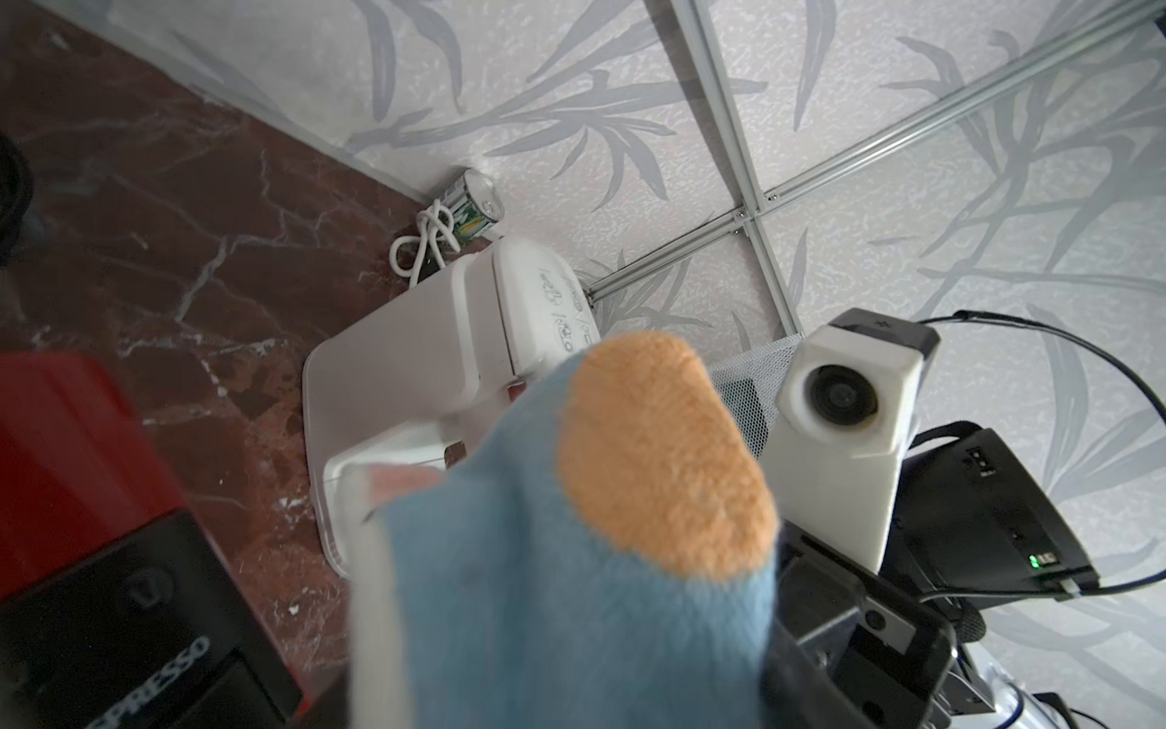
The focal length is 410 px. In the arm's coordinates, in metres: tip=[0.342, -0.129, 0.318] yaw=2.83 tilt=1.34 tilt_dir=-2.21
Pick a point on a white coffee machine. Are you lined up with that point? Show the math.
White coffee machine: at (409, 353)
Going straight down, the gripper lands at: (138, 674)
Offset right in the image ≈ 0.020 m
Offset up in the image ≈ 0.168 m
Image right, in the arm's axes = (cos(yaw), sin(yaw)) = (cos(2.83), sin(2.83)) = (-0.952, 0.307)
Image up, in the arm's axes = (-sin(yaw), cos(yaw)) = (-0.307, -0.952)
Move = offset right × image right + offset up × image up = 0.020 × (-0.952, 0.307) + 0.168 × (-0.307, -0.952) = (-0.071, -0.154) m
Goal = tip + move = (0.342, -0.129) + (-0.071, -0.154) = (0.271, -0.283) m
Length of the move = √((-0.071)² + (-0.154)²) = 0.170 m
Lined up (within 0.02 m)? 0.170 ≥ 0.02, so no
